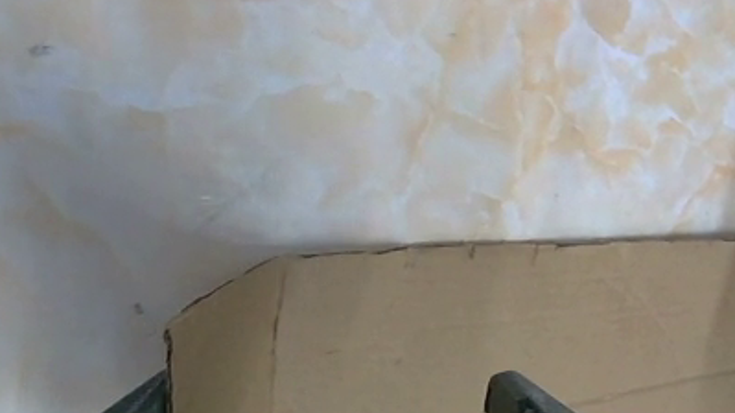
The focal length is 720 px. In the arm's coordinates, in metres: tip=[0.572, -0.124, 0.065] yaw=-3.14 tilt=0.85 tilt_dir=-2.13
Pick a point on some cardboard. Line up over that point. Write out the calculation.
Cardboard: pixel (330, 375)
Where the gripper would land: (266, 350)
Error right in the image ≈ 0.021 m
Error up in the image ≈ -0.011 m
Image right, in the arm's axes = (cos(yaw), sin(yaw)) = (cos(-3.14), sin(-3.14)) = (-1.000, -0.002)
Image up, in the arm's axes = (-sin(yaw), cos(yaw)) = (0.002, -1.000)
Move = error right × image right + error up × image up = 0.021 × (-1.000, -0.002) + (-0.011) × (0.002, -1.000) = (-0.021, 0.011) m
New position = tip + move = (0.572, -0.124) + (-0.021, 0.011) = (0.551, -0.113) m
Length of the move = √((-0.021)² + 0.011²) = 0.024 m
Lined up before moving (within 0.02 m)? 0.024 ≥ 0.02, so no
